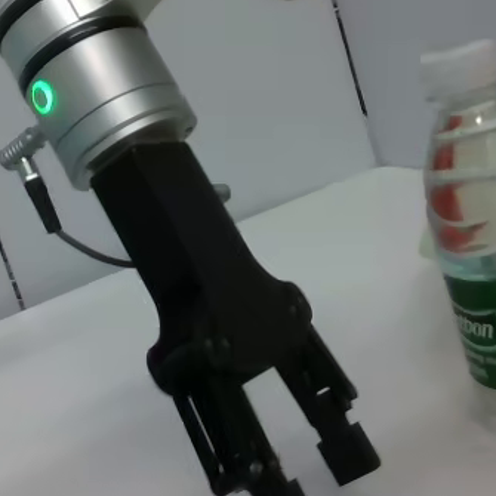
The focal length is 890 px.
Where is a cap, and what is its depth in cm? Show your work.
Pixel: (452, 71)
Opposite edges: (456, 47), (466, 90)
Apparent size = √((466 - 456)² + (90 - 47)²) = 44 px
Actual size ≈ 1.9 cm
Distance from the camera = focal length × actual size / apparent size = 890 × 1.9 / 44 = 38.4 cm
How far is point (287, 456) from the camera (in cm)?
45.7
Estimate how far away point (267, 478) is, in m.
0.324
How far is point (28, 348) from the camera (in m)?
0.740
